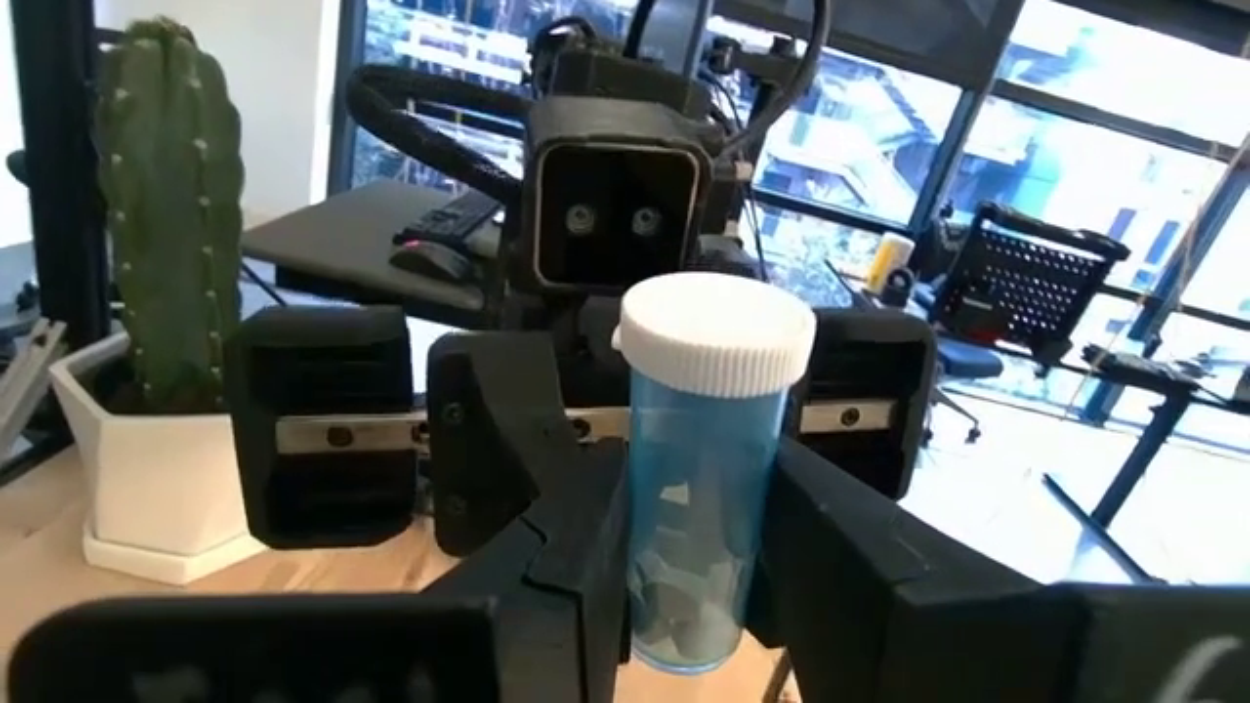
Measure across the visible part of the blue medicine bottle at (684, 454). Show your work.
Actual size ~ 6.4 cm
Edge pixels: (635, 652), (729, 275)
Size in pixels = sqrt((729 - 635)**2 + (652 - 275)**2) = 389 px
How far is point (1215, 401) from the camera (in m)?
2.179
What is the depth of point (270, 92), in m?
2.986
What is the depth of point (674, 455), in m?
0.088
